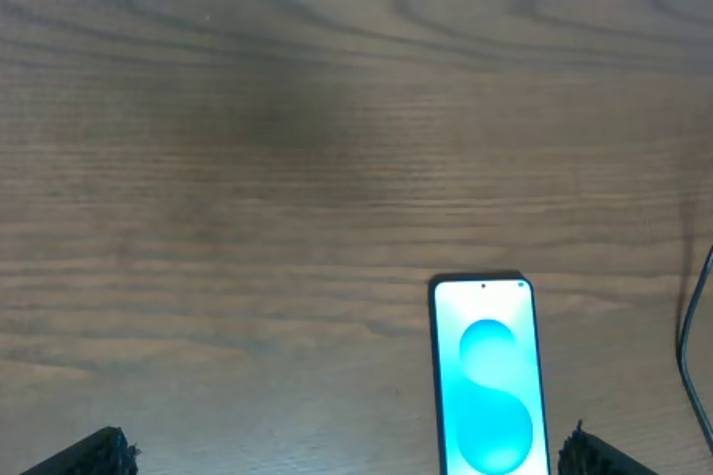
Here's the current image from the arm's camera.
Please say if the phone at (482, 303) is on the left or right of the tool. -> Going by the photo, right.
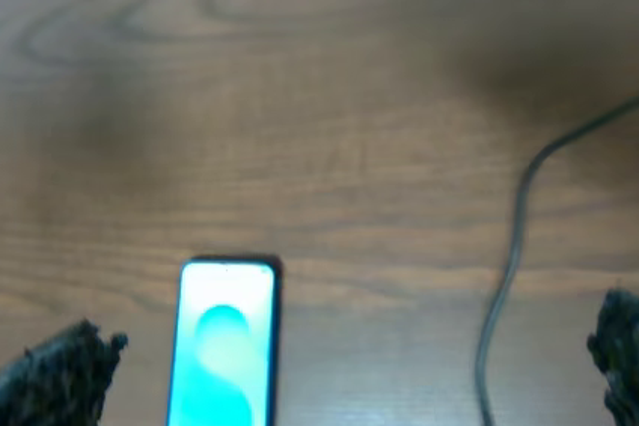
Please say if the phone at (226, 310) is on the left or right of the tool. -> Going by the photo, left.
